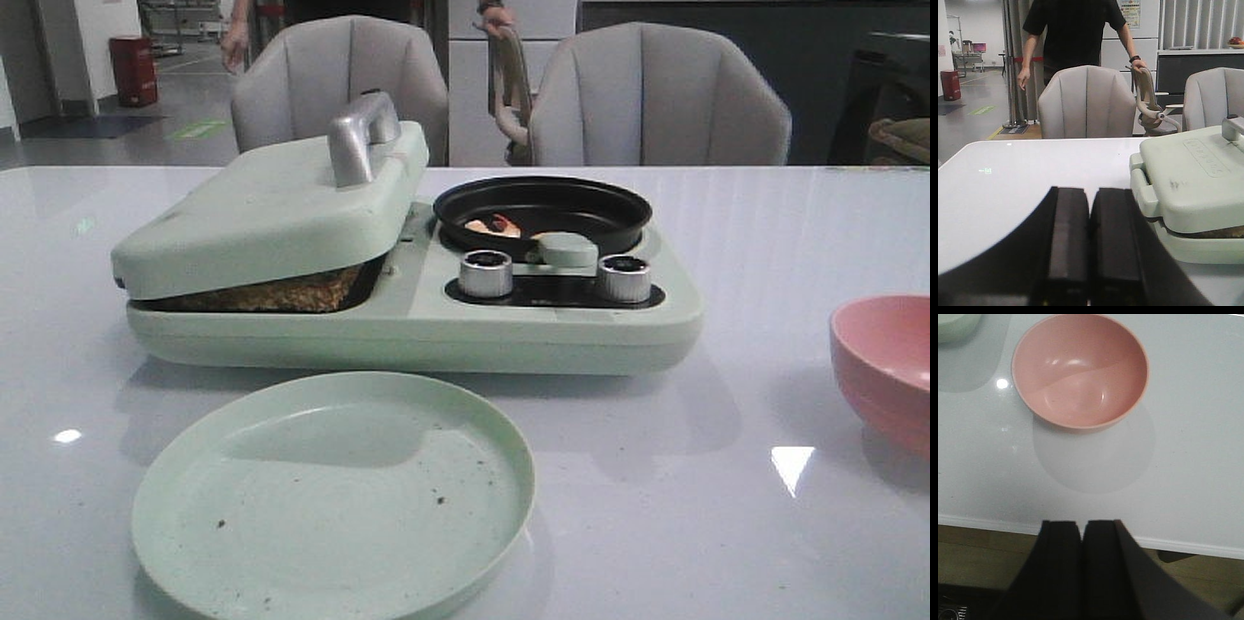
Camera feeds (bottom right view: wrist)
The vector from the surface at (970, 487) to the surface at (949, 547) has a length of 81.3 centimeters.
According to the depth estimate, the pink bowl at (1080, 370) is 35.3 centimeters from the camera.
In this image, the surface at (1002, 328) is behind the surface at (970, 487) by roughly 6.5 centimeters.
